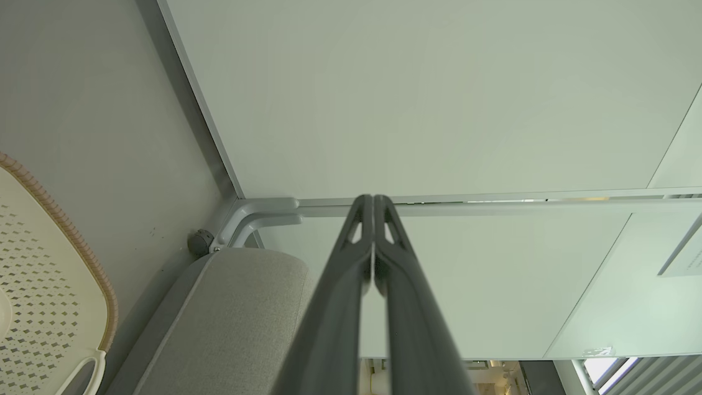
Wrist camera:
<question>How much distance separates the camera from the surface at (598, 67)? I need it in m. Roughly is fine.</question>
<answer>It's roughly 0.59 m from the lens.</answer>
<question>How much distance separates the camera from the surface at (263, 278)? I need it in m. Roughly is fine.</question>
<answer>It's roughly 0.64 m from the lens.</answer>
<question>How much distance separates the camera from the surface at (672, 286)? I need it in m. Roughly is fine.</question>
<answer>It's roughly 1.03 m from the lens.</answer>
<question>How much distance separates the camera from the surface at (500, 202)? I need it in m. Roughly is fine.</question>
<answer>It's roughly 0.85 m from the lens.</answer>
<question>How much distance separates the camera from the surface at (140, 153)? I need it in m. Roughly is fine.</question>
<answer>It's roughly 0.65 m from the lens.</answer>
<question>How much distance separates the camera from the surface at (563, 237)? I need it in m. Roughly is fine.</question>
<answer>It's roughly 0.92 m from the lens.</answer>
